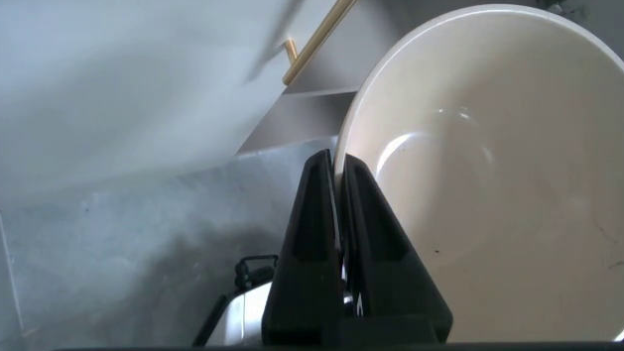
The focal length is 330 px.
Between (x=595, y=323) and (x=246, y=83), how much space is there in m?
0.337

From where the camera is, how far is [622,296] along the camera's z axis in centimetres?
13.1

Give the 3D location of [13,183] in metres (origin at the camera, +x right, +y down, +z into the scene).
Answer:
(-0.403, 0.012, 0.433)

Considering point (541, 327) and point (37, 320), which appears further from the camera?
point (37, 320)

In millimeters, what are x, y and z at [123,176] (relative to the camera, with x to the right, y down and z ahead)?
(-330, 2, 566)

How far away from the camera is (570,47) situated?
13.2 centimetres

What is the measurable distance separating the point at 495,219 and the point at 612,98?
0.072m

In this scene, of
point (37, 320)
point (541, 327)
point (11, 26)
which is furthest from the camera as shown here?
point (37, 320)

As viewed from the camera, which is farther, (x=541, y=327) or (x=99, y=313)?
(x=99, y=313)

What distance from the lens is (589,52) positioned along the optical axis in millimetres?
131

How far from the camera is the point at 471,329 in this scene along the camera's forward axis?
0.144 m

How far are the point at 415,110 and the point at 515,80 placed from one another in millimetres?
47

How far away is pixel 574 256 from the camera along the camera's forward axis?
0.149 m

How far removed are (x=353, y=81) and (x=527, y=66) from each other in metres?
0.413

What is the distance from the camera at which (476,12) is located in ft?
0.397

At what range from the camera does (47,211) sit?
25.50 inches

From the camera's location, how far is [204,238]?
0.777 m

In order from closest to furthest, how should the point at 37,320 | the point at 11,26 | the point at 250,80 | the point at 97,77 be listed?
1. the point at 11,26
2. the point at 97,77
3. the point at 250,80
4. the point at 37,320

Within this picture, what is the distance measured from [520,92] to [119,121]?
361 millimetres

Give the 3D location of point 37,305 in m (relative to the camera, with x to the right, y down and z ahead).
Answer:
(-0.531, 0.253, 0.619)

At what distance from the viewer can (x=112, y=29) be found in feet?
0.690

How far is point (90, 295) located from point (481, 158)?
77.5cm
